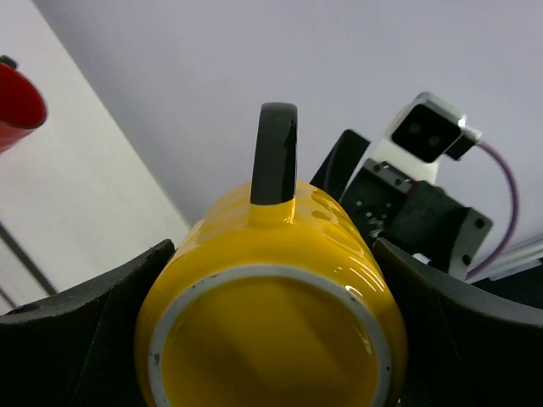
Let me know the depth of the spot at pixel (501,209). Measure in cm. Close to 67.3 cm.
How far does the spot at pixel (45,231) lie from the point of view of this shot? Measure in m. Roughly 0.415 m.
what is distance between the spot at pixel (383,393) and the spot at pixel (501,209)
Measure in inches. Best guess: 28.5 in.
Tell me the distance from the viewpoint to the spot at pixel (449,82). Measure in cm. Looks like 61.1 cm.
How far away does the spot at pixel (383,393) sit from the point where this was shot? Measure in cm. The camera is 9.2 cm from the spot at pixel (383,393).
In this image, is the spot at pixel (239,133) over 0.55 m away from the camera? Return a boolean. True
